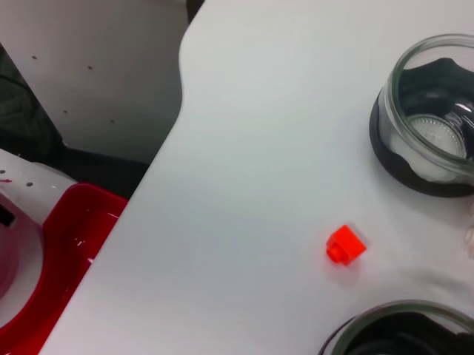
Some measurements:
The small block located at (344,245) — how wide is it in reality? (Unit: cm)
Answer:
1.8 centimetres
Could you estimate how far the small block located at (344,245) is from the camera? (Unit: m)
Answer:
0.213 metres
